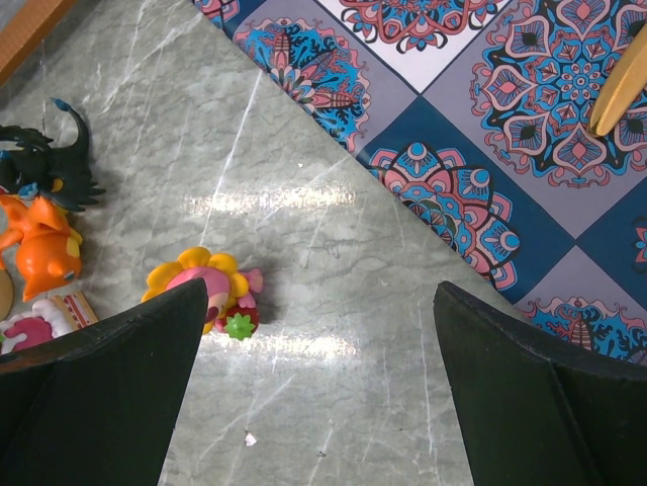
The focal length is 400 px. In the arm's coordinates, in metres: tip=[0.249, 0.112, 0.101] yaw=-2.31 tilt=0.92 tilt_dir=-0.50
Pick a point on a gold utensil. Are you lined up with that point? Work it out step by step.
Gold utensil: at (625, 83)
Spot straight below the gripper: (369, 273)
Error right in the image ≈ 0.131 m
Error up in the image ≈ 0.099 m
Image right, in the arm's axes = (cos(yaw), sin(yaw)) = (cos(-2.31), sin(-2.31)) = (-0.674, -0.739)
Image up, in the arm's axes = (-sin(yaw), cos(yaw)) = (0.739, -0.674)
Move = error right × image right + error up × image up = 0.131 × (-0.674, -0.739) + 0.099 × (0.739, -0.674) = (-0.015, -0.164) m
New position = tip + move = (0.249, 0.112) + (-0.015, -0.164) = (0.234, -0.052) m
Length of the move = √((-0.015)² + (-0.164)²) = 0.165 m
Lined up (within 0.02 m)? 0.165 ≥ 0.02, so no
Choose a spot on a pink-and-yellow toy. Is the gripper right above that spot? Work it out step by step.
Pink-and-yellow toy: at (229, 288)
Spot straight below the gripper: (369, 273)
Error right in the image ≈ -0.074 m
Error up in the image ≈ -0.008 m
Image right, in the arm's axes = (cos(yaw), sin(yaw)) = (cos(-2.31), sin(-2.31)) = (-0.674, -0.739)
Image up, in the arm's axes = (-sin(yaw), cos(yaw)) = (0.739, -0.674)
Move = error right × image right + error up × image up = -0.074 × (-0.674, -0.739) + (-0.008) × (0.739, -0.674) = (0.044, 0.060) m
New position = tip + move = (0.249, 0.112) + (0.044, 0.060) = (0.293, 0.172) m
Length of the move = √(0.044² + 0.060²) = 0.074 m
Lined up (within 0.02 m)? 0.074 ≥ 0.02, so no
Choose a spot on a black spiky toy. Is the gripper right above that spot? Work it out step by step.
Black spiky toy: at (57, 174)
Spot straight below the gripper: (369, 273)
Error right in the image ≈ -0.203 m
Error up in the image ≈ 0.062 m
Image right, in the arm's axes = (cos(yaw), sin(yaw)) = (cos(-2.31), sin(-2.31)) = (-0.674, -0.739)
Image up, in the arm's axes = (-sin(yaw), cos(yaw)) = (0.739, -0.674)
Move = error right × image right + error up × image up = -0.203 × (-0.674, -0.739) + 0.062 × (0.739, -0.674) = (0.183, 0.108) m
New position = tip + move = (0.249, 0.112) + (0.183, 0.108) = (0.432, 0.220) m
Length of the move = √(0.183² + 0.108²) = 0.212 m
Lined up (within 0.02 m)? 0.212 ≥ 0.02, so no
